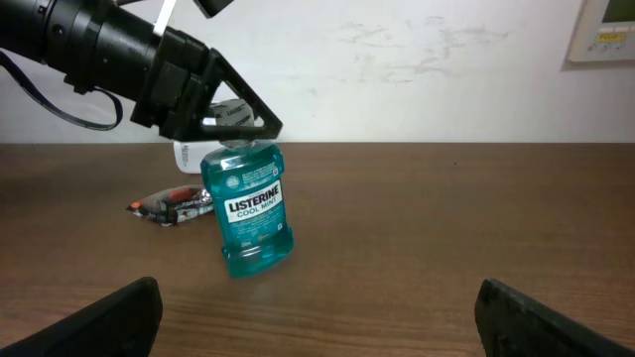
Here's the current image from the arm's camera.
Q1. From the fingertips, how far forward (along the gripper axis) is the teal Listerine bottle (cm)? Just the number.
A1. 18.7

Q2. Relative to my fingertips, how far to the side is the teal Listerine bottle (cm)?
A2. left: 6.5

